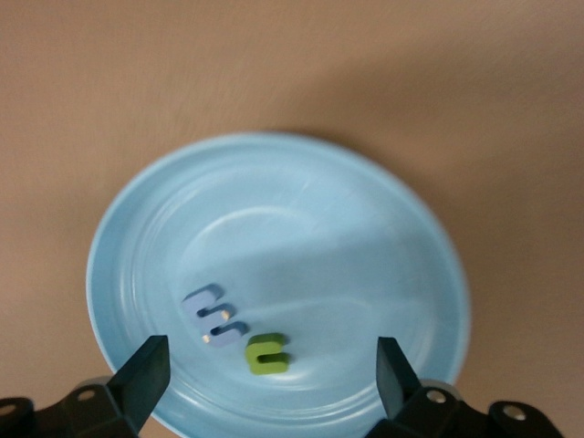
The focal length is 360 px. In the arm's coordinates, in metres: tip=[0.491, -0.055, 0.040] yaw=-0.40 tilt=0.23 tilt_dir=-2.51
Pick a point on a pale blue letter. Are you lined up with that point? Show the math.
Pale blue letter: pixel (214, 318)
Where the gripper would land: (285, 310)
Gap right in the image ≈ -0.040 m
Gap up in the image ≈ -0.004 m
Image right, in the arm's axes = (cos(yaw), sin(yaw)) = (cos(-0.40), sin(-0.40)) = (0.921, -0.389)
Image up, in the arm's axes = (-sin(yaw), cos(yaw)) = (0.389, 0.921)
Move = gap right · image right + gap up · image up = -0.040 · (0.921, -0.389) + (-0.004) · (0.389, 0.921) = (-0.038, 0.012) m
Target = tip + move = (0.491, -0.055) + (-0.038, 0.012) = (0.453, -0.043) m
Length of the move = √((-0.038)² + 0.012²) = 0.040 m
Lined up (within 0.02 m)? 0.040 ≥ 0.02, so no
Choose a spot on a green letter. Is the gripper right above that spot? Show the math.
Green letter: pixel (268, 355)
Where the gripper would land: (285, 310)
Gap right in the image ≈ -0.010 m
Gap up in the image ≈ -0.030 m
Image right, in the arm's axes = (cos(yaw), sin(yaw)) = (cos(-0.40), sin(-0.40)) = (0.921, -0.389)
Image up, in the arm's axes = (-sin(yaw), cos(yaw)) = (0.389, 0.921)
Move = gap right · image right + gap up · image up = -0.010 · (0.921, -0.389) + (-0.030) · (0.389, 0.921) = (-0.021, -0.024) m
Target = tip + move = (0.491, -0.055) + (-0.021, -0.024) = (0.470, -0.079) m
Length of the move = √((-0.021)² + (-0.024)²) = 0.032 m
Lined up (within 0.02 m)? 0.032 ≥ 0.02, so no
